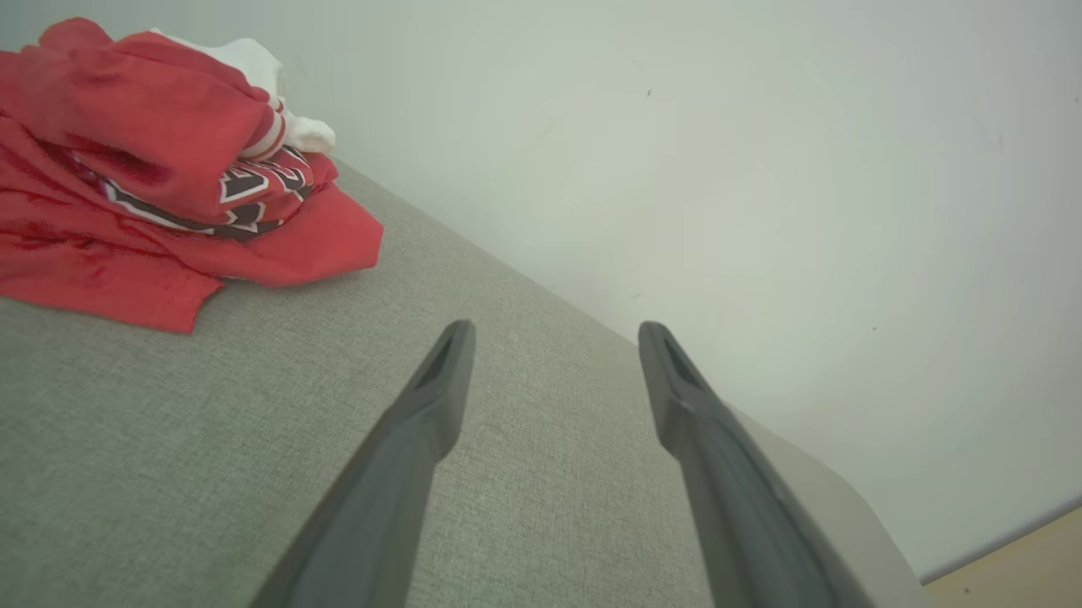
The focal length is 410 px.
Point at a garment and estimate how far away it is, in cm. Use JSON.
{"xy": [152, 170], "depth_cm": 16.1}
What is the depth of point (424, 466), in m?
0.076
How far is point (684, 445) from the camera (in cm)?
8.0
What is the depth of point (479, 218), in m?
0.623
